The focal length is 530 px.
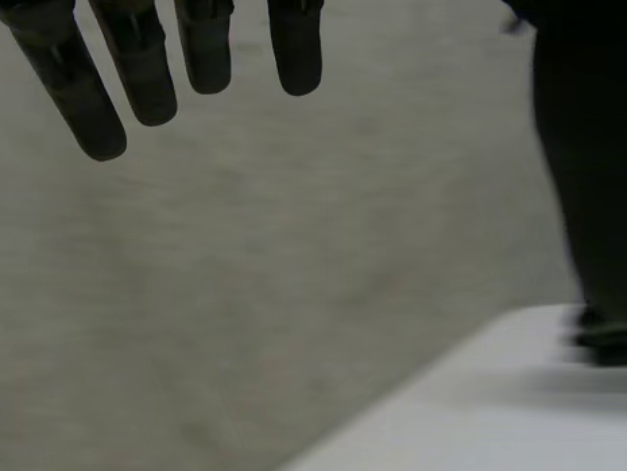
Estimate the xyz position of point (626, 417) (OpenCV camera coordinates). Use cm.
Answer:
(30.0, 17.5, 50.0)

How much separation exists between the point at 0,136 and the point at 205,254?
0.270 meters

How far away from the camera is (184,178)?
2.281 ft

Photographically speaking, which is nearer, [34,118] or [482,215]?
[34,118]

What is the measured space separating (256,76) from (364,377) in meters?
0.473

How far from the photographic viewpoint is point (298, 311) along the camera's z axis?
2.459ft

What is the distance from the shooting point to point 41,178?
0.603 m

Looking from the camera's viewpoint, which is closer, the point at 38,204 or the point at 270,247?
the point at 38,204

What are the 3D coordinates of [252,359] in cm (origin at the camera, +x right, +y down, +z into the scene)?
(-8.1, 16.6, 69.9)

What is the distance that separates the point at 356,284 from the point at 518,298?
37.6 cm

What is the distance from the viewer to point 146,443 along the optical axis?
0.609 metres

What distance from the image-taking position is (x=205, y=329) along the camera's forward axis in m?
0.673

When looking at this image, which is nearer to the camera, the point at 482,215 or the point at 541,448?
the point at 541,448

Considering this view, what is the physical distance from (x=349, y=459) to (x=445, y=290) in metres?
0.366

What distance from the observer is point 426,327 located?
0.870 m

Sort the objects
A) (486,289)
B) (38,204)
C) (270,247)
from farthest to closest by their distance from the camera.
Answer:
(486,289) > (270,247) > (38,204)

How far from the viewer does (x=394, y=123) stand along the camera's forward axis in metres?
0.910

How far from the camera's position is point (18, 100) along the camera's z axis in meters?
0.606

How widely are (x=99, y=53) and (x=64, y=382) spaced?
400mm

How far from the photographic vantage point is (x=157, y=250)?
0.659 meters

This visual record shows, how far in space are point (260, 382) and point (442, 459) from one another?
0.257 m

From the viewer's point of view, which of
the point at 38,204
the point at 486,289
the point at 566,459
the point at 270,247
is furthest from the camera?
the point at 486,289

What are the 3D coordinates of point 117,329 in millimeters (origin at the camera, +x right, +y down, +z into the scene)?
(-231, 112, 617)
